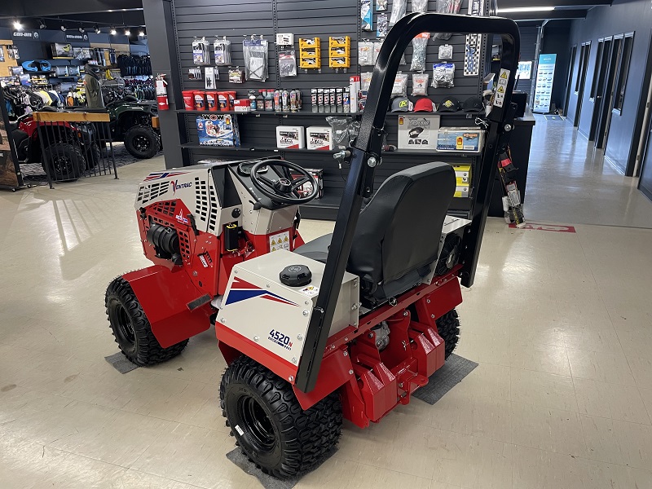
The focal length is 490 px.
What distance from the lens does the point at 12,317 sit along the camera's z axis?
3.50 m

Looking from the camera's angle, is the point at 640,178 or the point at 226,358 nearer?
the point at 226,358

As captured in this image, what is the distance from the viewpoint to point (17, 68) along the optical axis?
603 inches

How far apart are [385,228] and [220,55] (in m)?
4.68

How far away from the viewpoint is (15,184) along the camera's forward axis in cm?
728

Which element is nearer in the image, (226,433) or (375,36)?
(226,433)

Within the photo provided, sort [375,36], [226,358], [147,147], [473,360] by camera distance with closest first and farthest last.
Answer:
[226,358] → [473,360] → [375,36] → [147,147]

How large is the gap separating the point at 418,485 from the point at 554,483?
0.56 meters

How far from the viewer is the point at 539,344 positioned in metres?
3.04

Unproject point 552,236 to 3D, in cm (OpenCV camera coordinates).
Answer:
(228, -8, 498)

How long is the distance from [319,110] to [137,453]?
163 inches

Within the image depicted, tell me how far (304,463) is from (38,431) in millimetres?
1349

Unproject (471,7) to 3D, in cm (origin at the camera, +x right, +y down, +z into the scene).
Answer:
(139, -227, 473)

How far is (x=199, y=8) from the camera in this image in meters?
5.76

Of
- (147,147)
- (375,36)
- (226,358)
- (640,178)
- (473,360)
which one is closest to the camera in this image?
(226,358)

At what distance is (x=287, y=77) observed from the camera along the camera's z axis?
222 inches

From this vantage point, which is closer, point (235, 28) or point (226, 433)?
point (226, 433)

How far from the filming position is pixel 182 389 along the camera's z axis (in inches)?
105

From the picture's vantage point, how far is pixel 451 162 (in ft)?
16.9

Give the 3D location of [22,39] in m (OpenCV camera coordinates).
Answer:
(-9.64, -6.51, 15.69)

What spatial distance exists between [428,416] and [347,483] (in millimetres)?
583

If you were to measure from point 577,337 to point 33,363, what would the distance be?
10.9 ft

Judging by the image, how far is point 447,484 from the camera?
2.01m
